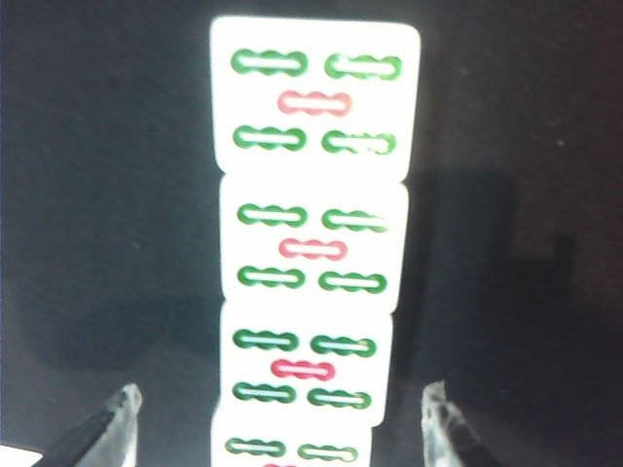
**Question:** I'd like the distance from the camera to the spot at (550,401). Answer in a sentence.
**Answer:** From the lens, the spot at (550,401) is about 14.0 cm away.

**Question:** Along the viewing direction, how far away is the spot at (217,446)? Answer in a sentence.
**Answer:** The scene depth at the spot at (217,446) is 12.4 cm.

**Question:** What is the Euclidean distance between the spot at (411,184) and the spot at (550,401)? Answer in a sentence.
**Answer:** The spot at (411,184) and the spot at (550,401) sit about 8.3 cm from each other.

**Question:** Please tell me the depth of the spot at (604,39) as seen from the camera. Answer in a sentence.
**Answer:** As far as I can tell, the spot at (604,39) is 11.2 cm from the camera.

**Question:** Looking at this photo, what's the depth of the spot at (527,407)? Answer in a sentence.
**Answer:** In this image, the depth of the spot at (527,407) is roughly 14.1 cm.

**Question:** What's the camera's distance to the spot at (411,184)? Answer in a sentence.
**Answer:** In camera coordinates, the spot at (411,184) has a depth of 12.3 cm.

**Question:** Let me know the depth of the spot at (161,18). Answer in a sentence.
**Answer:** The spot at (161,18) has a depth from the camera of 11.5 cm.

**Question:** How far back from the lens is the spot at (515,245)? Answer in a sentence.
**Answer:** The depth of the spot at (515,245) is 12.7 cm.

